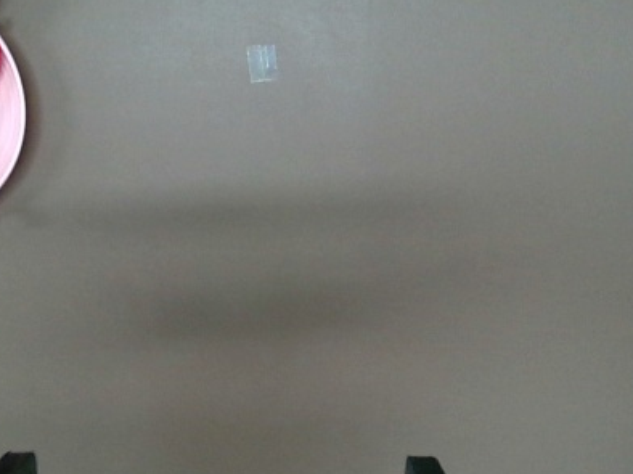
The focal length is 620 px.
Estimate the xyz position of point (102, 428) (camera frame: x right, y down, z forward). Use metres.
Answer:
(-0.206, 0.183, 0.581)

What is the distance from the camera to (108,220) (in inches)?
21.19

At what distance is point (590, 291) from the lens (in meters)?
0.594

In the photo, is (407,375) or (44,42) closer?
(44,42)

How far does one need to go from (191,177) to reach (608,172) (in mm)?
367

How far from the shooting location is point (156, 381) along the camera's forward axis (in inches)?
22.66

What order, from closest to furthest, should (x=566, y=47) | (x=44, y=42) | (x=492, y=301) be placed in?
(x=44, y=42) < (x=566, y=47) < (x=492, y=301)

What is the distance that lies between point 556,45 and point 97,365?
19.51 inches

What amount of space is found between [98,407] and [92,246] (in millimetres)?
157

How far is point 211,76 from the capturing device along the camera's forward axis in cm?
52.0

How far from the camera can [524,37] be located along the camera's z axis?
537 millimetres

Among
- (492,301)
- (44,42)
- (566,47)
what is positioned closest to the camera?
(44,42)

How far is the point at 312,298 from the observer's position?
1.874 feet

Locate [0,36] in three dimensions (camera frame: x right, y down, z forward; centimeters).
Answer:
(-26.4, -16.8, 49.6)

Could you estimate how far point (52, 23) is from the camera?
498mm

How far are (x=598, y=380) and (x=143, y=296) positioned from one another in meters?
0.436

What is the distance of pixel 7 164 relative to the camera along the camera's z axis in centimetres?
50.1

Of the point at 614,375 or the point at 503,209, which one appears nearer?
the point at 503,209

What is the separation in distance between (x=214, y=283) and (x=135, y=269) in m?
0.072

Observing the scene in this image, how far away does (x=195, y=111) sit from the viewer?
525 mm

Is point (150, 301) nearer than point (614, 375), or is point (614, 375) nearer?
point (150, 301)

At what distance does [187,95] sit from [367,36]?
159 mm

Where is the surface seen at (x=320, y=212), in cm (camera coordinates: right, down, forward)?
(0.2, -2.1, 55.4)
